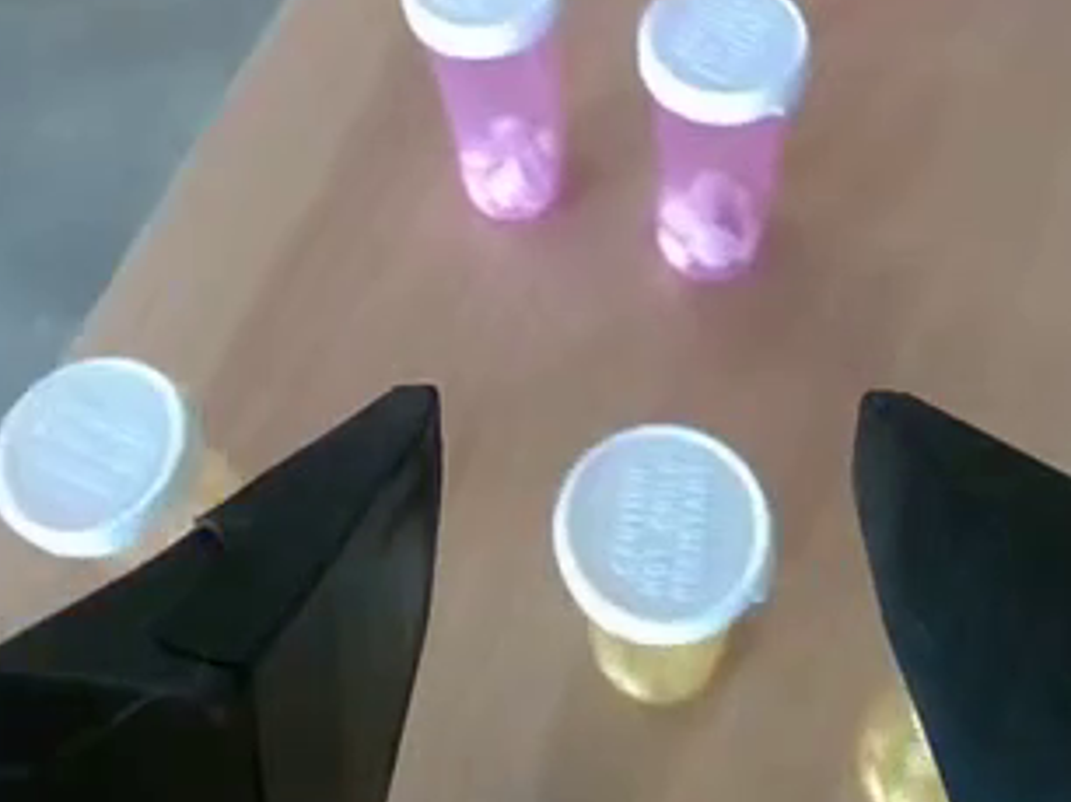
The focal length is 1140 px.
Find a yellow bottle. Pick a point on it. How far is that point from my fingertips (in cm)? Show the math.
Where the fingertips would meet: at (672, 446), depth ≈ 11.0 cm
Yellow bottle: at (663, 562), depth ≈ 13.6 cm
Forward = object depth - fingertip depth = 13.6 - 11.0 = 2.6 cm
Right of the fingertips ≈ 0.1 cm
Down from the fingertips ≈ 1.9 cm
Straight-line distance = √(forward² + right² + down²) = √(2.6² + 0.1² + 1.9²) = 3.2 cm
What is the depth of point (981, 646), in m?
0.082
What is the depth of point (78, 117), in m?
1.520
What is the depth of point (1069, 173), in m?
0.234
